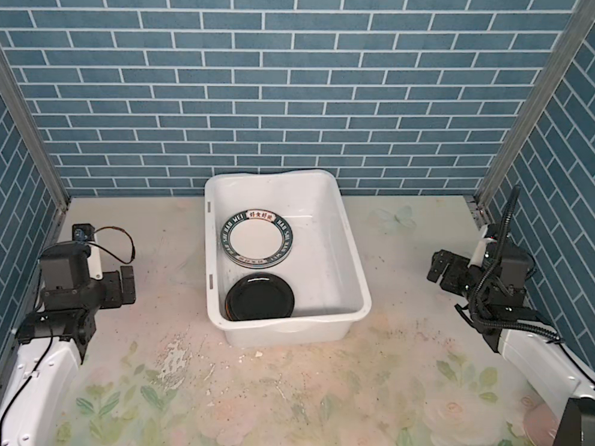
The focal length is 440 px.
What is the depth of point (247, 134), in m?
1.10
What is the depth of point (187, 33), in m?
0.92
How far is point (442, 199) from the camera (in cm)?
125.1
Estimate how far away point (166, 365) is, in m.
0.93
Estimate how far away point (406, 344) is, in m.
0.97
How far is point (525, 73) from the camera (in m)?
0.99
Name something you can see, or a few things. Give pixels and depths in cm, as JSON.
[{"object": "green rimmed white plate", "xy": [254, 238], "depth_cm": 111.7}]
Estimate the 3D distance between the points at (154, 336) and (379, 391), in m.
0.49
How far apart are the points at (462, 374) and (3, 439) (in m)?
0.84
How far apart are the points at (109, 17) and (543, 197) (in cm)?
102.7
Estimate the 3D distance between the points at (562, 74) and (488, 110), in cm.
15.5
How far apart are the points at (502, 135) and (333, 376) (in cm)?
74.8
